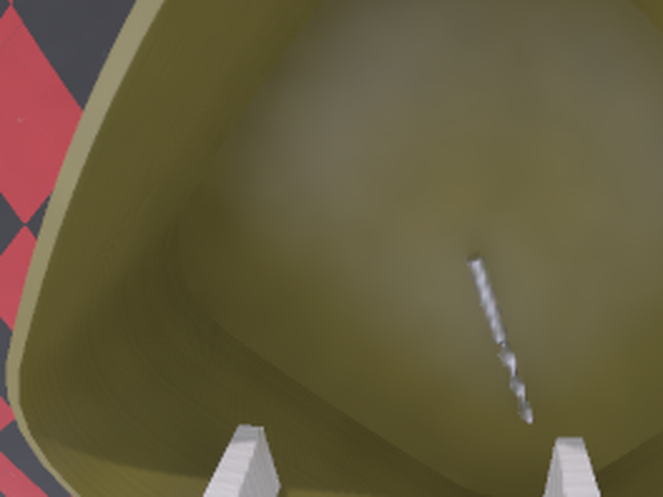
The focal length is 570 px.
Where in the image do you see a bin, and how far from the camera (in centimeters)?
[523, 169], 11.8 centimeters

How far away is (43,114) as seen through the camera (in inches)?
5.94

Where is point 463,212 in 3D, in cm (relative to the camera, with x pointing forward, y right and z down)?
(12.7, 3.0, -0.8)

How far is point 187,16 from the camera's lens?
0.06 metres

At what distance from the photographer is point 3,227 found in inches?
6.96

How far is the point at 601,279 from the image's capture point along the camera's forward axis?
12.5cm

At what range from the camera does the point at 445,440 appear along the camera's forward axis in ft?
0.53

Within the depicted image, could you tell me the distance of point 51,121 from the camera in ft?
0.50

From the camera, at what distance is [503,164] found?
119mm

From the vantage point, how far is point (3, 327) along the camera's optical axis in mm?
203
